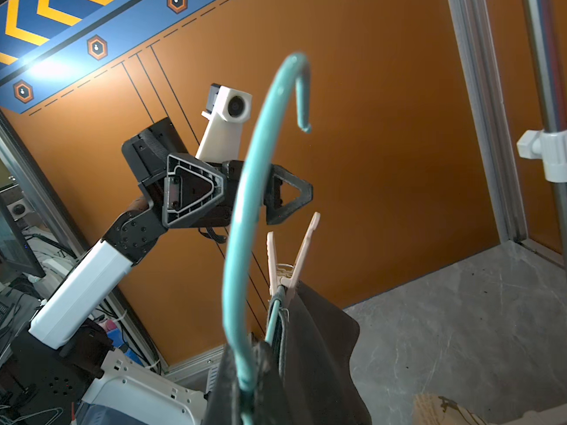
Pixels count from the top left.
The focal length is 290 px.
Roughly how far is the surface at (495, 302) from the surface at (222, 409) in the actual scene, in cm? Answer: 76.2
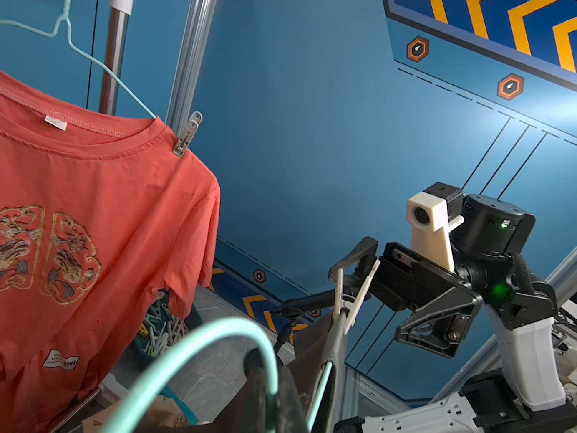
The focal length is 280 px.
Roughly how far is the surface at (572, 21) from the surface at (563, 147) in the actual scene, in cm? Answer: 21.0
